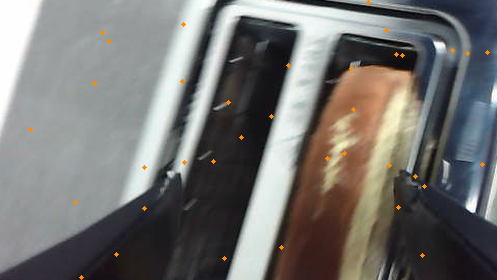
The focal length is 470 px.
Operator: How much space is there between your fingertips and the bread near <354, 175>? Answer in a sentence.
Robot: I'd put it at 0.032 metres.
